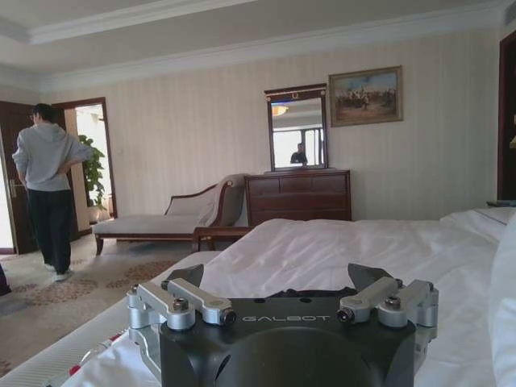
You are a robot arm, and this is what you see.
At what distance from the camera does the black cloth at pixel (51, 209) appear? 303.3 centimeters, roughly.
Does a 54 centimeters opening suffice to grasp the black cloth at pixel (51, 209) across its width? Yep
